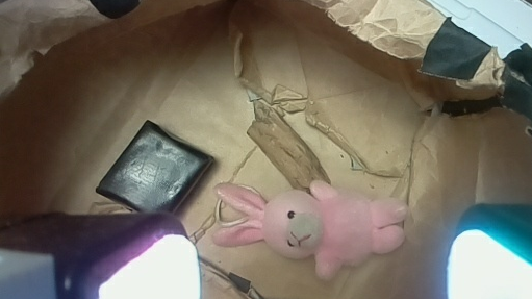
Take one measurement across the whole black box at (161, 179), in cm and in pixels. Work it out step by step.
Actual span ≈ 4.4 cm
Opposite edges: (122, 151), (187, 198)
Apparent span = √((187 - 122)² + (198 - 151)²) = 80 px
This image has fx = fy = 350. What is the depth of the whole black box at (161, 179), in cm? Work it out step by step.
Distance = focal length · actual span / apparent span = 350 · 4.4 / 80 = 19.3 cm
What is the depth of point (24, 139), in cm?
17.2
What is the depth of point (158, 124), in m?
0.210
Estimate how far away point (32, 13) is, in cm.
12.9
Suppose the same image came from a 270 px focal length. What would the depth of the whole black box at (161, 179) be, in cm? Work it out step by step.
Distance = focal length · actual span / apparent span = 270 · 4.4 / 80 = 14.8 cm
